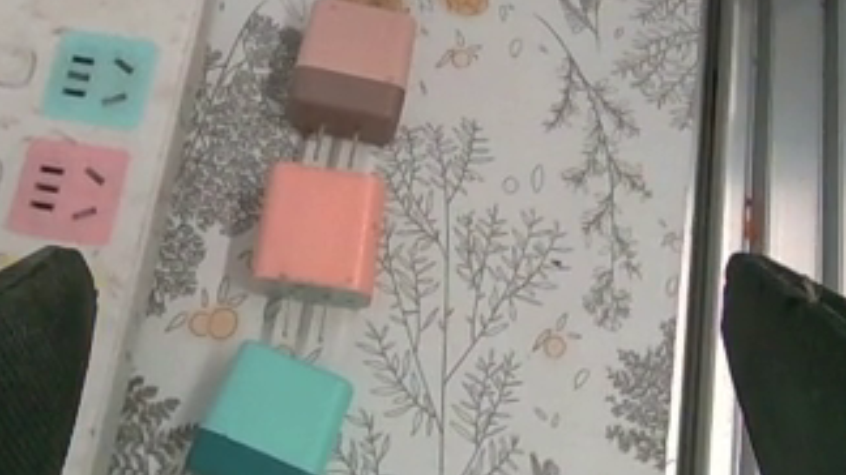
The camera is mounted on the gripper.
Operator: Quick one, camera's view: which side of the white power strip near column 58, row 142 is farther from the gripper, left or right?
Robot: Left
Operator: To push the teal plug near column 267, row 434 aside, should the gripper travel along the right or left part of the frame?
Robot: Left
Operator: Would a coin placed midway between the teal plug and the white power strip be on the left of the white power strip in the photo?
Robot: No
Operator: With y pointing up, when moving the mouse from the white power strip to the teal plug, is the vertical offset negative or positive?
Robot: Negative
